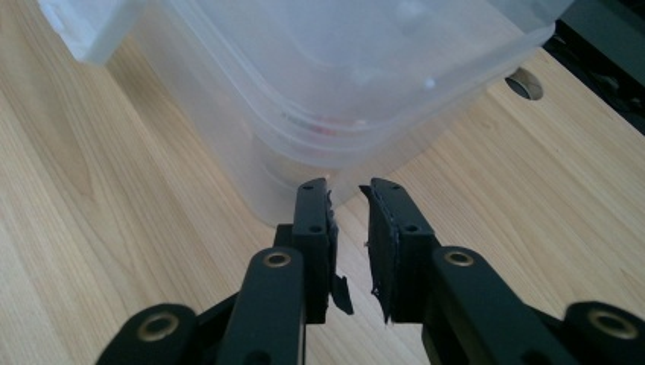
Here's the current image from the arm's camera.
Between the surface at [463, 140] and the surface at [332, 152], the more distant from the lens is the surface at [463, 140].
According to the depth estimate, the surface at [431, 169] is 261 mm from the camera.
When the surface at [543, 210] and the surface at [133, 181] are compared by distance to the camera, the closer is the surface at [133, 181].
